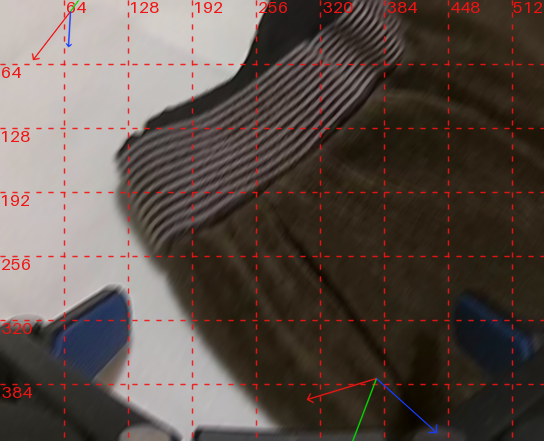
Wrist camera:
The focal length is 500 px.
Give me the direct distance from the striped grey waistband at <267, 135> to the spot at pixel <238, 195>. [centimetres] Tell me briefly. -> Roughly 3.2 centimetres.
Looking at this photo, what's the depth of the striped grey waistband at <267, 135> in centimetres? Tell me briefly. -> It's 19.9 centimetres away.
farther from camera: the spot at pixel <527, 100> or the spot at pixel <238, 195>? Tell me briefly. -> The spot at pixel <527, 100> is more distant.
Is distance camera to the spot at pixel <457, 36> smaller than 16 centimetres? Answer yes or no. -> no
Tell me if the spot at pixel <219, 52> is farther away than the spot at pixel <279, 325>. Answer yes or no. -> yes
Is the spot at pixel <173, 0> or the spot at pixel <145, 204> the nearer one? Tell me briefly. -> The spot at pixel <145, 204>, it seems.
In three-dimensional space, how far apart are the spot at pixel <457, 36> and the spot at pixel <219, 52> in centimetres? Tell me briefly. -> It's about 15.0 centimetres.
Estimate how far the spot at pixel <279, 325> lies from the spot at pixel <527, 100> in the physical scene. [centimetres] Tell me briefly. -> Close to 21.6 centimetres.
